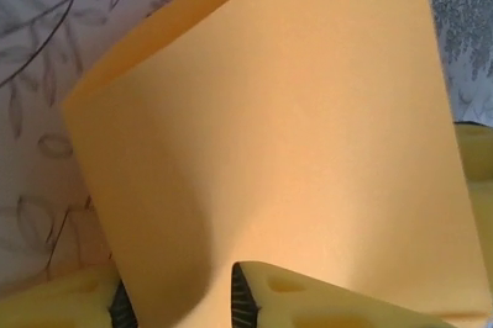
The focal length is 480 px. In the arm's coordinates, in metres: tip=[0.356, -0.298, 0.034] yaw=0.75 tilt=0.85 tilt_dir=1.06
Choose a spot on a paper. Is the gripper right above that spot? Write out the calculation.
Paper: at (227, 149)
Going straight down, the gripper lands at: (184, 282)
Gap right in the picture: about 0.014 m
Gap up in the picture: about 0.024 m
Picture right, in the arm's axes = (cos(yaw), sin(yaw)) = (cos(0.75), sin(0.75)) = (0.732, 0.682)
Picture up, in the arm's axes = (-sin(yaw), cos(yaw)) = (-0.682, 0.732)
Move = gap right * picture right + gap up * picture up = 0.014 * (0.732, 0.682) + 0.024 * (-0.682, 0.732) = (-0.006, 0.027) m
Target = tip + move = (0.356, -0.298) + (-0.006, 0.027) = (0.350, -0.271) m
Distance to move = sqrt((-0.006)^2 + 0.027^2) = 0.028 m
Lined up (within 0.02 m)? 0.028 >= 0.02, so no
